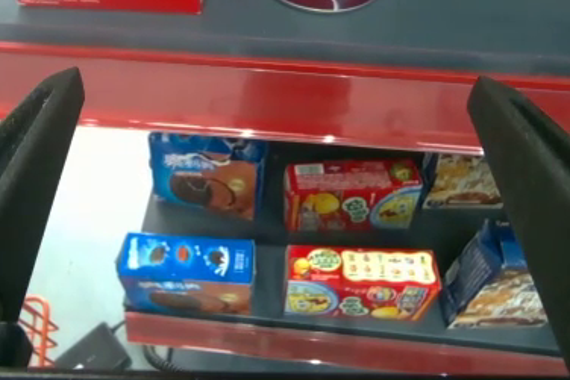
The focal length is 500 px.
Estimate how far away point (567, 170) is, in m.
0.095
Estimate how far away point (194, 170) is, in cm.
57.0
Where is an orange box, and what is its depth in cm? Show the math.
Pixel: (376, 283)
Endpoints: (289, 280), (440, 286)
Apparent size = sqrt((440 - 289)^2 + (286 - 280)^2) = 151 px
Real size: about 14.2 cm
Distance from the camera = focal length * real size / apparent size = 500 * 14.2 / 151 = 47.0 cm
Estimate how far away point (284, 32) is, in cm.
23.3
